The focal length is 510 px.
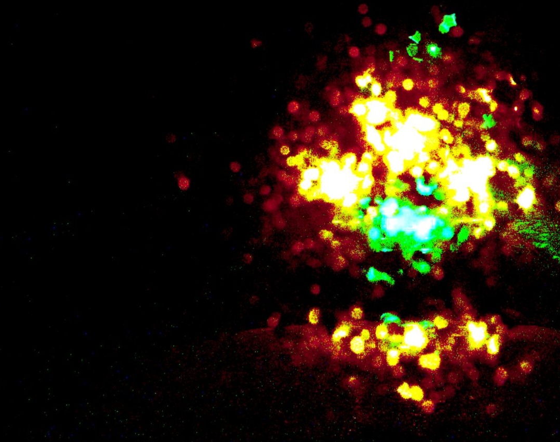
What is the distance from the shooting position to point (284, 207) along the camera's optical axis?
35.7 ft

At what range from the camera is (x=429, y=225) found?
4.83 m

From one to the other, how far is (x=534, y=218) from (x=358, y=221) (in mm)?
3939

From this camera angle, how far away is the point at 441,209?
15.8 ft

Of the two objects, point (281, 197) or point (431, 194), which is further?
point (281, 197)

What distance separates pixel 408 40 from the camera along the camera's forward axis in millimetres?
45866

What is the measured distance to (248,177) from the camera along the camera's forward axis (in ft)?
63.2

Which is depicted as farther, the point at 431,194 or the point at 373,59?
the point at 373,59

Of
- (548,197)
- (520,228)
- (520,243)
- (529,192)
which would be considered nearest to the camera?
(520,243)

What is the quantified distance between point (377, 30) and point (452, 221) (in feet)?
160

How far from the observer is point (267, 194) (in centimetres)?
1382

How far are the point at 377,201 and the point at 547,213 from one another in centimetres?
417

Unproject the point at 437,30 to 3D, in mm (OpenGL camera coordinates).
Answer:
(15256, 18457, -46522)

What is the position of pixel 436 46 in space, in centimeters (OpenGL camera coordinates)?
(1472, 1633, -4519)

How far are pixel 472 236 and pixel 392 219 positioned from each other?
80 cm

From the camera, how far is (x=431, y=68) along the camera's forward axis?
150ft

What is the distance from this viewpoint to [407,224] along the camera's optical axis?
16.0ft

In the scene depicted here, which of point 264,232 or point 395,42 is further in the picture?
point 395,42

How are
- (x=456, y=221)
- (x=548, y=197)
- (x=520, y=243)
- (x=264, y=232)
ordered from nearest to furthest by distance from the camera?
1. (x=456, y=221)
2. (x=520, y=243)
3. (x=264, y=232)
4. (x=548, y=197)

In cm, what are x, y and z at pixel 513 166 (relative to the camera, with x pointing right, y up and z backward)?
(712, 153, -1458)

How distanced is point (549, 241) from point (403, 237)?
94.9 inches

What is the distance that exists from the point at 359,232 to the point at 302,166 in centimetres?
4664

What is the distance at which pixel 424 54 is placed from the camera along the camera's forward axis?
4573 cm
